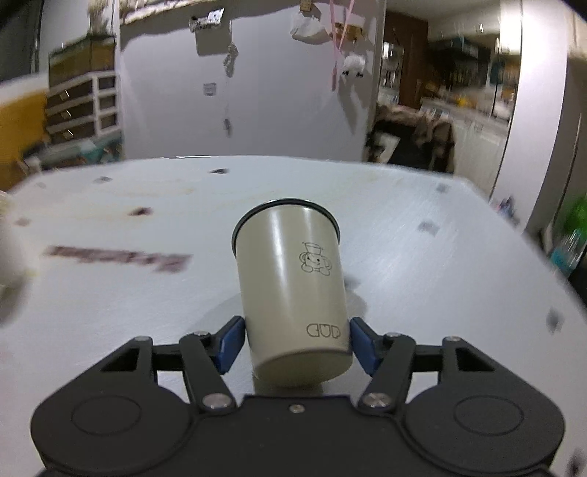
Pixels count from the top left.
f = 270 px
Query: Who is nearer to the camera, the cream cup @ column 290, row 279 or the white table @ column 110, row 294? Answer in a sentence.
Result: From the camera's viewpoint, the closer of the cream cup @ column 290, row 279 and the white table @ column 110, row 294 is the cream cup.
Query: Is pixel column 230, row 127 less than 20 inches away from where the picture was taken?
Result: no
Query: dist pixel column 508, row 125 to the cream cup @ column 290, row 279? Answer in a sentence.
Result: The direct distance between pixel column 508, row 125 and the cream cup @ column 290, row 279 works out to 2.015 meters.
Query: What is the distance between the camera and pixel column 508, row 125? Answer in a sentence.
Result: In this image, the depth of pixel column 508, row 125 is roughly 1.272 meters.
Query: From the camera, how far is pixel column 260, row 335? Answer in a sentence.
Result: Measured from the camera, pixel column 260, row 335 is 0.121 meters away.
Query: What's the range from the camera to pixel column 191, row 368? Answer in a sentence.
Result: Pixel column 191, row 368 is at a depth of 0.071 meters.
